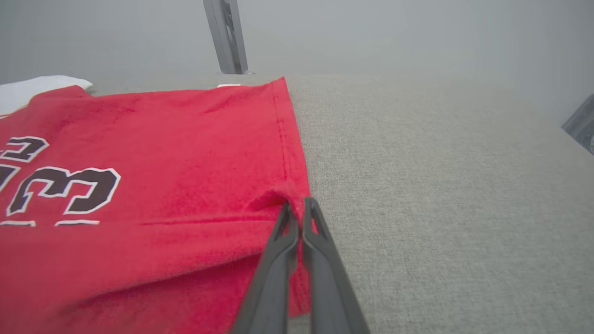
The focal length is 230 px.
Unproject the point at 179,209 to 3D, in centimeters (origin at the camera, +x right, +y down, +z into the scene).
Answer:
(-7.5, 1.5, 14.5)

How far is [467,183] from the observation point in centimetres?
17.1

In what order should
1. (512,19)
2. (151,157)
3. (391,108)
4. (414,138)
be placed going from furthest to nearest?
(512,19), (391,108), (414,138), (151,157)

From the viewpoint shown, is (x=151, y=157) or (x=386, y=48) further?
(x=386, y=48)

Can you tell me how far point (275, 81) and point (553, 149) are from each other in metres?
0.281

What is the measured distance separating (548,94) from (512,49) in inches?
7.39

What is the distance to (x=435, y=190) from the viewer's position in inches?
6.51

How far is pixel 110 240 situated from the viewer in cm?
12.4

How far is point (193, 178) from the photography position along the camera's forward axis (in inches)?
6.44

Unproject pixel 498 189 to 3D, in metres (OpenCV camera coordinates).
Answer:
(0.151, 0.003, 0.167)

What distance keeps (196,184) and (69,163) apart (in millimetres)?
104

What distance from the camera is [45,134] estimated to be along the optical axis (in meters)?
0.186

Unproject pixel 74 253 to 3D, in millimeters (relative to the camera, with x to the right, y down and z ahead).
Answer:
(-118, 36, 117)

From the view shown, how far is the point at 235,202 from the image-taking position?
0.149 metres

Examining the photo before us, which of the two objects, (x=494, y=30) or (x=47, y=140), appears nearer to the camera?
(x=47, y=140)

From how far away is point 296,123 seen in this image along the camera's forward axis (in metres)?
0.206

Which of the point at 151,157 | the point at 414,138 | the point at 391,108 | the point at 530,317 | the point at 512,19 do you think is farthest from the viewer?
the point at 512,19

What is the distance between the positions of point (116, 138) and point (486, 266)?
0.284 metres

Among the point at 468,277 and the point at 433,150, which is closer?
the point at 468,277

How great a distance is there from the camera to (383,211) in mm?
152

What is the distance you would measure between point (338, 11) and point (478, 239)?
0.525 m

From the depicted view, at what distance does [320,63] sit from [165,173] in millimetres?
513

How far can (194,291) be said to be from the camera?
11.3 centimetres
